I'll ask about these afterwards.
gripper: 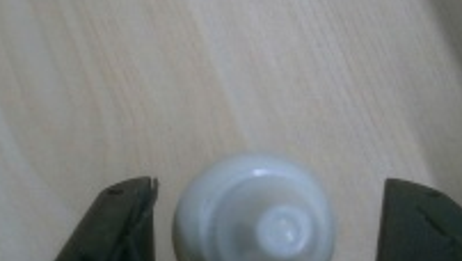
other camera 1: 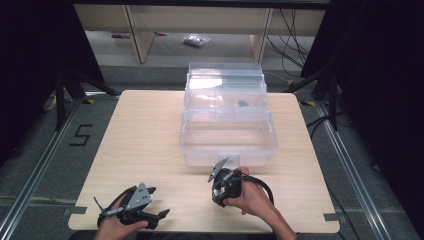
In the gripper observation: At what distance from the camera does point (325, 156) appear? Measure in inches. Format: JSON {"answer_in": 6}
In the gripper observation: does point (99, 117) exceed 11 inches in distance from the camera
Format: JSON {"answer": false}
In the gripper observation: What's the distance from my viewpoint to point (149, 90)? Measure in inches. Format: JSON {"answer_in": 6}
